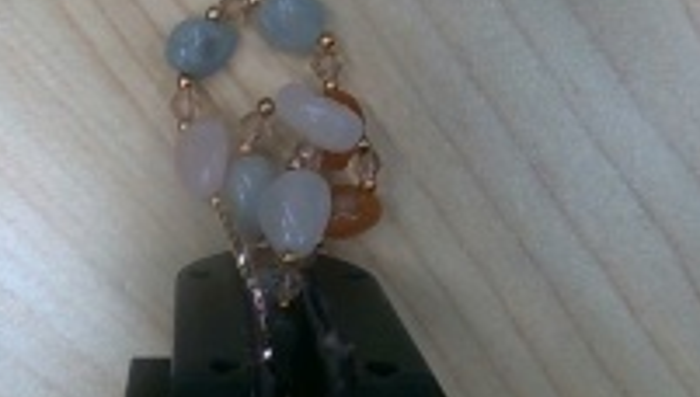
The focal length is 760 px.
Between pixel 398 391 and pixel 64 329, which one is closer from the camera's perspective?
pixel 398 391

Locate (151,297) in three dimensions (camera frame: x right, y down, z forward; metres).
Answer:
(-0.029, 0.014, 0.106)

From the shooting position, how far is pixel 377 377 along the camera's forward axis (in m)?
0.075

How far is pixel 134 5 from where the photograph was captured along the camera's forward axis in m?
0.102

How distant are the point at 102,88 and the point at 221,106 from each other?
0.054ft

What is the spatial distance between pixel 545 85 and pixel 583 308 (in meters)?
0.033

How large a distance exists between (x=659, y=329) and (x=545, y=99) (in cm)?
3.9

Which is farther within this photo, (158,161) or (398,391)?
(158,161)

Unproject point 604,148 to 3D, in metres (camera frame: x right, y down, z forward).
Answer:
(0.035, -0.007, 0.118)

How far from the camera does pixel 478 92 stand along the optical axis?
11.3cm

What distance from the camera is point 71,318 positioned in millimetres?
104

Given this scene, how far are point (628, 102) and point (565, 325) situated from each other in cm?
3.3

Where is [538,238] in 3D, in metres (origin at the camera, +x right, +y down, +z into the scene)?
(0.026, 0.006, 0.117)

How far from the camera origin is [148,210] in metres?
0.105

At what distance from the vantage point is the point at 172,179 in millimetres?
105

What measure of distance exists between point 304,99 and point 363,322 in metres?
0.036

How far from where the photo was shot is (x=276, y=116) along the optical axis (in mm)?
106

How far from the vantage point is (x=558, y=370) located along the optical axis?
0.120 metres

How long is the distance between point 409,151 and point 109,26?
1.77 inches

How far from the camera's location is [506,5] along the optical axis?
0.369 ft
